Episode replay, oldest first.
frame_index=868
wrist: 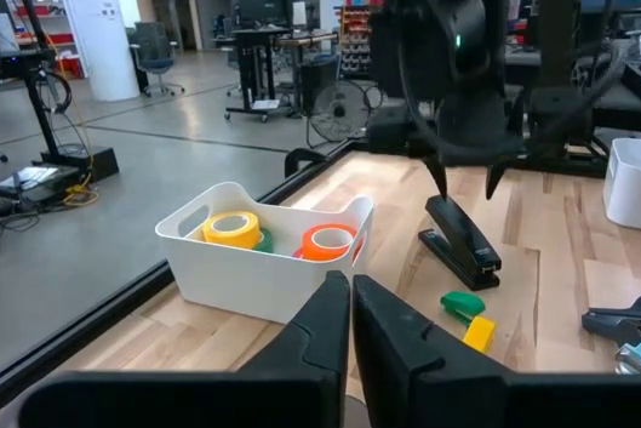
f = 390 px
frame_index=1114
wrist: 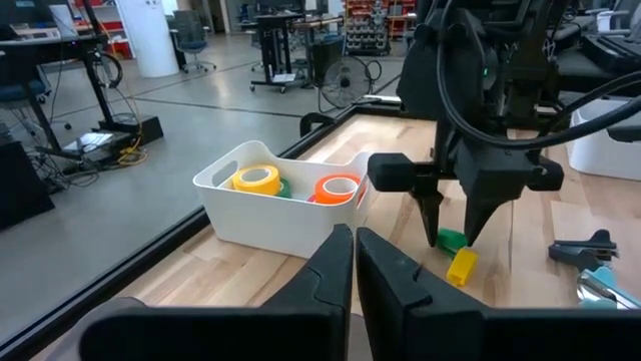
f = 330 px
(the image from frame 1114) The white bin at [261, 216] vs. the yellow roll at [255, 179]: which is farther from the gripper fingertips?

yellow roll

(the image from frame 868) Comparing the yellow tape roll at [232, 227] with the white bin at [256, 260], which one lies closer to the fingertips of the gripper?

white bin

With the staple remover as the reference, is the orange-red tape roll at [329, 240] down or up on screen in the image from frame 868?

up

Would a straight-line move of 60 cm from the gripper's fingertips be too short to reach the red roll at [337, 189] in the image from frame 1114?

No

